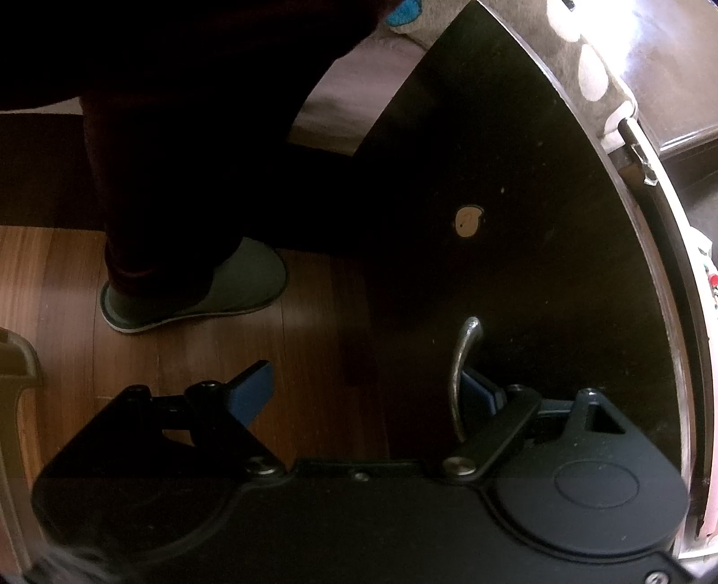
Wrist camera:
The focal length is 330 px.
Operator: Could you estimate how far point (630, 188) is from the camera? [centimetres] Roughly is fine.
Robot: 25cm
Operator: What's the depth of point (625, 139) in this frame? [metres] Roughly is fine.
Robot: 0.25m
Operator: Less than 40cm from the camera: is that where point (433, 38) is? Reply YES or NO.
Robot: YES
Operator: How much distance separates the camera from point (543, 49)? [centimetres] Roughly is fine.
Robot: 24cm
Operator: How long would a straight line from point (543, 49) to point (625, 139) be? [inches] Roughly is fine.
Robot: 5in
